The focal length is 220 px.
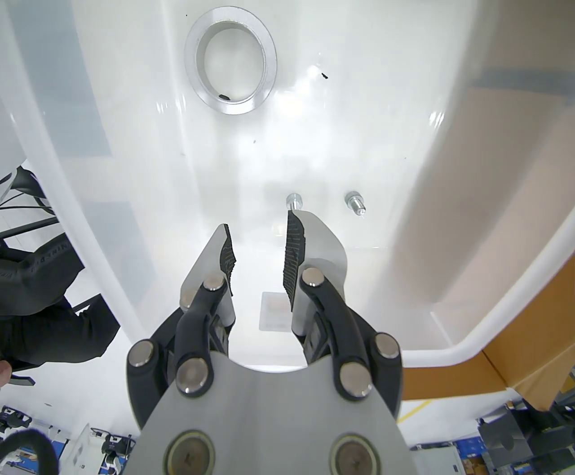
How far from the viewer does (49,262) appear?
593mm

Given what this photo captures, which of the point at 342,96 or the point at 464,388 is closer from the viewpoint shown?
the point at 342,96

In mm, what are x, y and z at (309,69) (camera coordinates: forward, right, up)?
(124, 20, 95)

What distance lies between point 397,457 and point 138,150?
20.1cm

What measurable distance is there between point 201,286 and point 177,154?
11.3 centimetres

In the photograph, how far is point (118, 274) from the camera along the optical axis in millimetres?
96

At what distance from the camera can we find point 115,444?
3.689 metres

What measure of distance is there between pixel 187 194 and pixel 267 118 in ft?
0.284

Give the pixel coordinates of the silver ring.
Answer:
[230, 60]

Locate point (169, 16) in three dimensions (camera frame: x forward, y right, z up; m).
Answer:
(0.112, -0.058, 0.119)

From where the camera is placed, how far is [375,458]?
43mm

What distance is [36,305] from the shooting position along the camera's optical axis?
22.53 inches

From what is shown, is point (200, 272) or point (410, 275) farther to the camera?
point (410, 275)

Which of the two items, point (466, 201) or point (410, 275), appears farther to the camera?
point (410, 275)

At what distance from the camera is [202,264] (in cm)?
9.8

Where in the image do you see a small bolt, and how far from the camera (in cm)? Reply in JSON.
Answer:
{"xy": [294, 199], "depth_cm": 17.0}

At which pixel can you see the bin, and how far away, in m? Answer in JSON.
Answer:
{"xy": [493, 324], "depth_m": 0.104}

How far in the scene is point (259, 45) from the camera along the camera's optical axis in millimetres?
118

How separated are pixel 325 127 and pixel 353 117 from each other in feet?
0.062

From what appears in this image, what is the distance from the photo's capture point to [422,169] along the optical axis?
0.503ft
